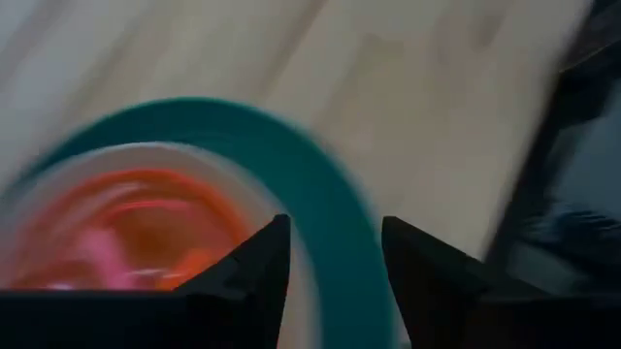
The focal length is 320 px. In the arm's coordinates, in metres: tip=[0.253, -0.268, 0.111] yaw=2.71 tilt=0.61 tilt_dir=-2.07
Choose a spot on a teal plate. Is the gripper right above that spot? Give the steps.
Teal plate: pixel (220, 126)
Where the gripper would land: (323, 246)
Gap right in the image ≈ -0.066 m
Gap up in the image ≈ 0.076 m
Image right, in the arm's axes = (cos(yaw), sin(yaw)) = (cos(2.71), sin(2.71)) = (-0.908, 0.418)
Image up, in the arm's axes = (-sin(yaw), cos(yaw)) = (-0.418, -0.908)
Move = gap right × image right + gap up × image up = -0.066 × (-0.908, 0.418) + 0.076 × (-0.418, -0.908) = (0.028, -0.097) m
Goal = tip + move = (0.253, -0.268) + (0.028, -0.097) = (0.281, -0.365) m
Distance to move = √(0.028² + (-0.097)²) = 0.101 m
Lined up (within 0.02 m)? 0.101 ≥ 0.02, so no
